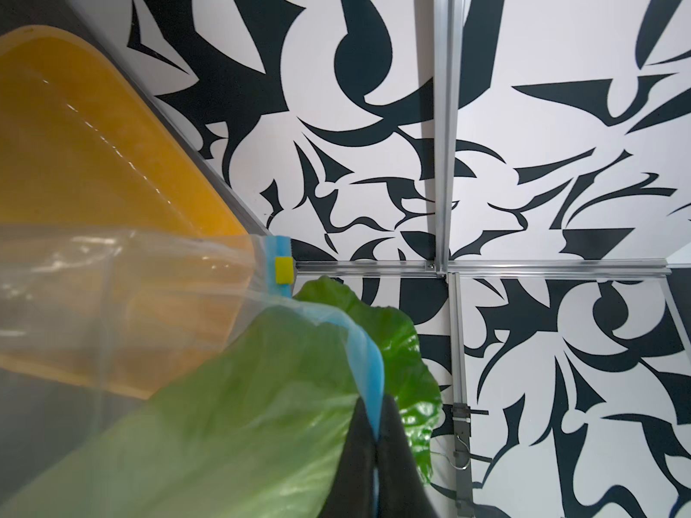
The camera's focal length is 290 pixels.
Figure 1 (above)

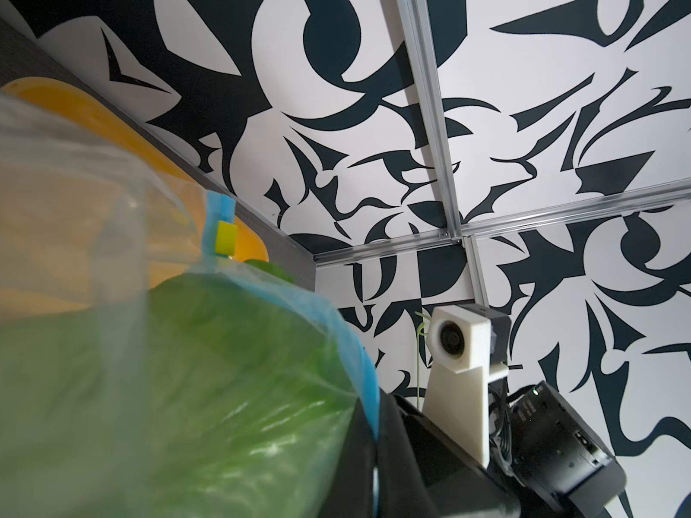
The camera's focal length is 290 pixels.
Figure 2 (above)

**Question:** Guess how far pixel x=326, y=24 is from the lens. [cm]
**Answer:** 33.4 cm.

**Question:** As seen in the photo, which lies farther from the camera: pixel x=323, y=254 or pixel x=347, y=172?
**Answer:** Pixel x=323, y=254.

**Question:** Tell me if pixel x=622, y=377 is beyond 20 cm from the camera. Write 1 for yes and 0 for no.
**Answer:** 1

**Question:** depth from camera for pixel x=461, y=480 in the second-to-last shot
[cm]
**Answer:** 57.6 cm.

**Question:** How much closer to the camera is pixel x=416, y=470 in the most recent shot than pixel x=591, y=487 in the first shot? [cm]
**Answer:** 45.7 cm.

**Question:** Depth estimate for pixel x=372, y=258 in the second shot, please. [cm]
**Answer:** 85.2 cm.

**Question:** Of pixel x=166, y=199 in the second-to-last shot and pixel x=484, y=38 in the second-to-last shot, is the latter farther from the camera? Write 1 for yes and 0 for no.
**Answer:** 0

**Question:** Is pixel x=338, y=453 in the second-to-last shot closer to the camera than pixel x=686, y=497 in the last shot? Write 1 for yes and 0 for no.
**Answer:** 1

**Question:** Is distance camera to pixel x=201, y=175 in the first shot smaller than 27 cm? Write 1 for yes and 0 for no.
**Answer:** 0

